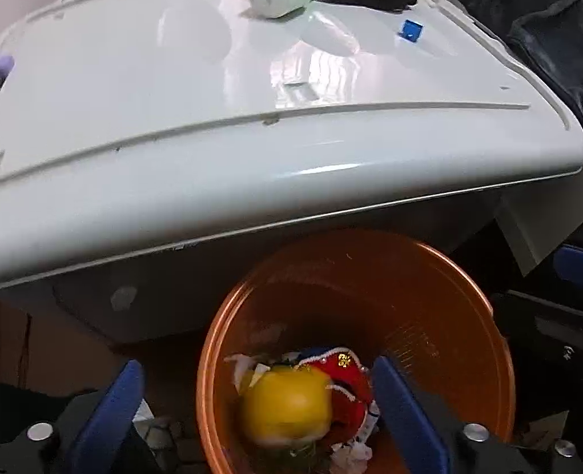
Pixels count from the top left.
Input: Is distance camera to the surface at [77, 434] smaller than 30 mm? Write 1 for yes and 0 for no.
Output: 0
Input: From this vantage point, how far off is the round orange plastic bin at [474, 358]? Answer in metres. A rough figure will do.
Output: It's 0.25 m away.
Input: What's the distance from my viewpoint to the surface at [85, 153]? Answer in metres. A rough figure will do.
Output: Roughly 0.19 m.
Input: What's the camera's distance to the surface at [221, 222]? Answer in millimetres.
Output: I'd estimate 175 mm.
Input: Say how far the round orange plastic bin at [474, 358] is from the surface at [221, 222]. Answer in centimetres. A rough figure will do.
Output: Around 23 cm, point to point.
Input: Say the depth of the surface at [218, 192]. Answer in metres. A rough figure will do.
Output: It's 0.18 m away.
